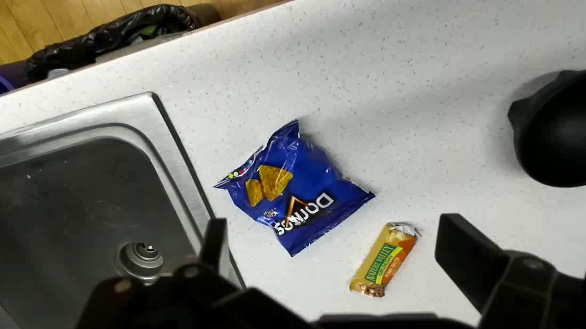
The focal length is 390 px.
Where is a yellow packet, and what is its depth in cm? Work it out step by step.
Location: (384, 259)
Edges: (370, 250), (399, 268)
Span in the image = sqrt((399 - 370)**2 + (268 - 250)**2) = 34 px
Physical span ~ 4.4 cm
Depth = focal length * physical span / span in the image = 390 * 4.4 / 34 = 50.5 cm
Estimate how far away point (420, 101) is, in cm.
43.0
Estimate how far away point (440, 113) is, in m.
0.43
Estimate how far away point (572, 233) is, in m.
0.51
